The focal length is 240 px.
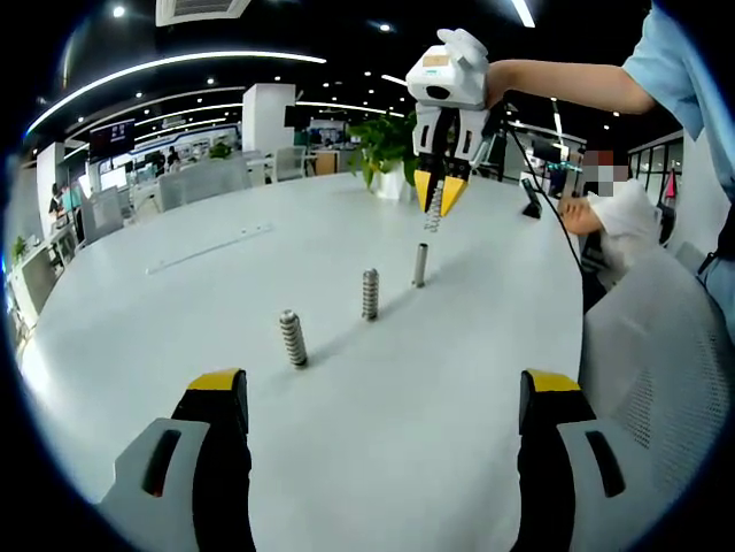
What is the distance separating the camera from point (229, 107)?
433.1 centimetres

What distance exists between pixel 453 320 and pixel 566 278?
28.1 cm

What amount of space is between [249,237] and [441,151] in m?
0.399

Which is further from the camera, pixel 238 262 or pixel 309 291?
pixel 238 262

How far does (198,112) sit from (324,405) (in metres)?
7.239

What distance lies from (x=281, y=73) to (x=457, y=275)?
584.8cm

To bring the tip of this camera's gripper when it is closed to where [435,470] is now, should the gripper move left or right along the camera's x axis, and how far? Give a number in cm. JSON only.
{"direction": "right", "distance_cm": 3.6}

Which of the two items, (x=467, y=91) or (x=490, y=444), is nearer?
(x=490, y=444)

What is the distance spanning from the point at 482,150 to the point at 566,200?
0.732 metres

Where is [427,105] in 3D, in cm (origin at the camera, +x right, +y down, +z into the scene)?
(5.6, -18.1, 22.1)

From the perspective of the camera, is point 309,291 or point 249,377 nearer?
point 249,377

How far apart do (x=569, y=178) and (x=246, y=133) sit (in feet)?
24.425

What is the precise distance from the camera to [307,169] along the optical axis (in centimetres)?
323.1

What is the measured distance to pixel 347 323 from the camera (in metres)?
0.254

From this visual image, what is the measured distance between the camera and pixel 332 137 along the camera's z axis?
5.565m

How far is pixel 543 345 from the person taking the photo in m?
0.217

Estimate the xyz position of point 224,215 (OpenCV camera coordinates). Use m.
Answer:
(-0.450, -0.157, 0.601)

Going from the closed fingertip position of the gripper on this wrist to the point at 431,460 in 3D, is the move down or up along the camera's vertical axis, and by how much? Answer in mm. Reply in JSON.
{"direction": "down", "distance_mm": 74}

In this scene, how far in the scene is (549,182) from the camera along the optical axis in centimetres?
434.5

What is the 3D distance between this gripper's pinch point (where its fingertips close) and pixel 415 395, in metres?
0.082

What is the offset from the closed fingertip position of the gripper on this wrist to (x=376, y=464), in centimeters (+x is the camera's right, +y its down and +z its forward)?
(-0.4, 7.3, 1.0)

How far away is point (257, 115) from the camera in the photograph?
3.999 m

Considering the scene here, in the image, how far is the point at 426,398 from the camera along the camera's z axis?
175mm

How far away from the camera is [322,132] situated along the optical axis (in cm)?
543.0

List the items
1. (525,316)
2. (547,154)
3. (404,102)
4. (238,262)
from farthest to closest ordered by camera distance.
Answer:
(404,102), (547,154), (238,262), (525,316)

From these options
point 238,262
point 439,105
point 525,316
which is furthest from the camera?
point 238,262

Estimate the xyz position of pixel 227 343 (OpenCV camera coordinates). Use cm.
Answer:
(-15.6, 7.7, 21.1)
